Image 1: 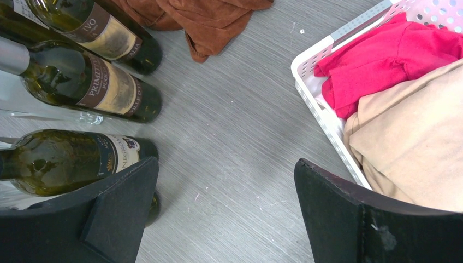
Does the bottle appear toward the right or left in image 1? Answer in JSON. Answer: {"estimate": "left"}
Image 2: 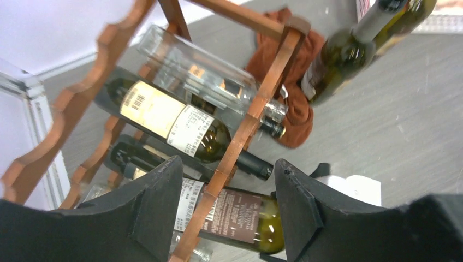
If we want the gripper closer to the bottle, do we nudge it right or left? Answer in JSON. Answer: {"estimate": "right"}
